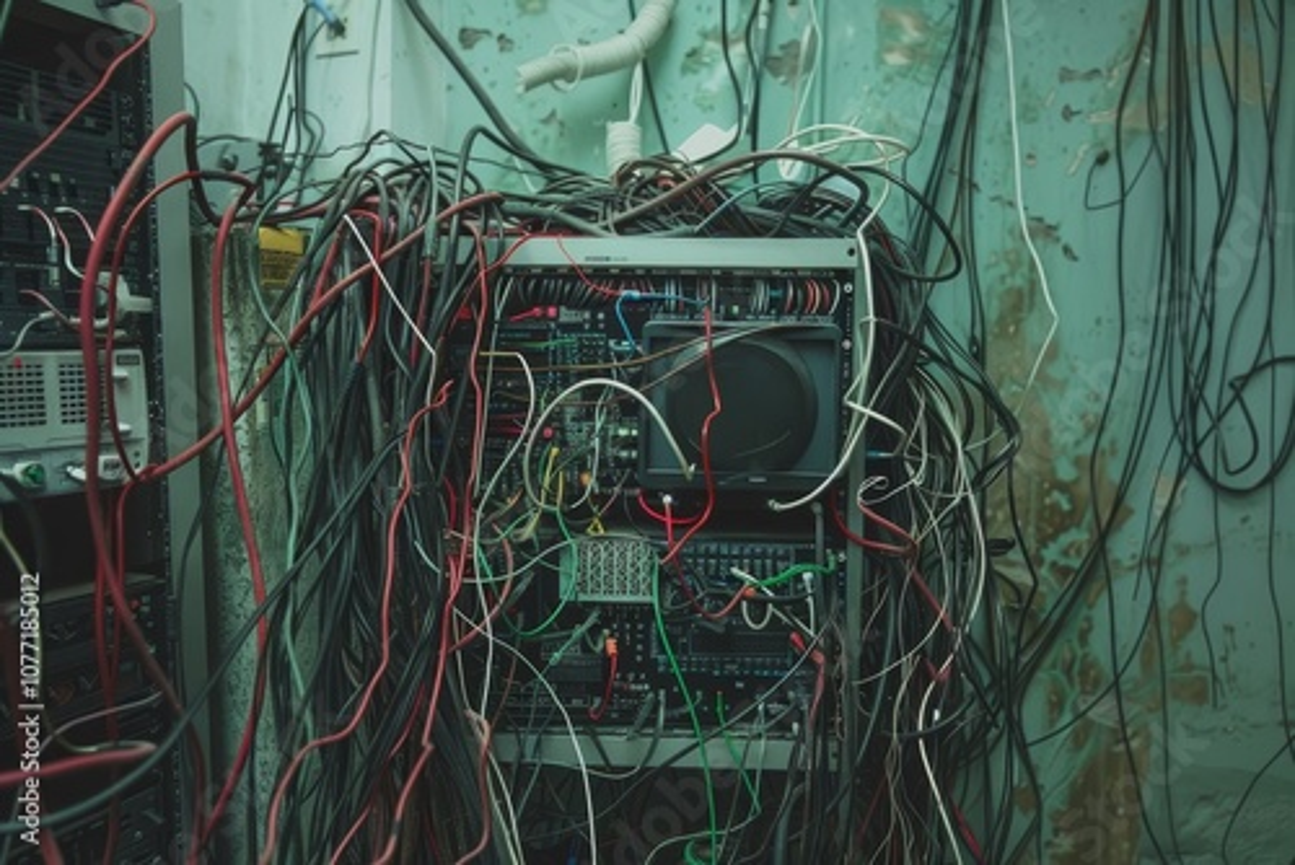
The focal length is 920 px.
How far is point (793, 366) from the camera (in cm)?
118.5
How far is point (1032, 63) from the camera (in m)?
1.585
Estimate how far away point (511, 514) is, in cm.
125.3
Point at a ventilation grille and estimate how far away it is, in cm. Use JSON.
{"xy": [609, 571], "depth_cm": 123.2}
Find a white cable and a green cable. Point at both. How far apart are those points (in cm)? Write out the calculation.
White cable: at (853, 387), depth ≈ 120.6 cm
Green cable: at (734, 749), depth ≈ 122.6 cm
Difference across the image ≈ 50.6 cm
Depth difference = 122.6 − 120.6 = 2.0 cm
Straight-line distance = √(difference across the image² + depth difference²) = √(50.6² + 2.0²) = 50.6 cm
